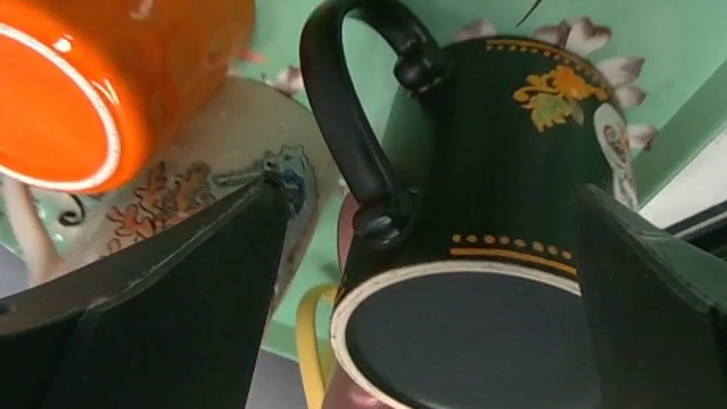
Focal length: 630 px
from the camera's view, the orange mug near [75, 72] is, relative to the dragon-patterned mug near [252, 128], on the left.
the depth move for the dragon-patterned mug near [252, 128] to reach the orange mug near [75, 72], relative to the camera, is closer
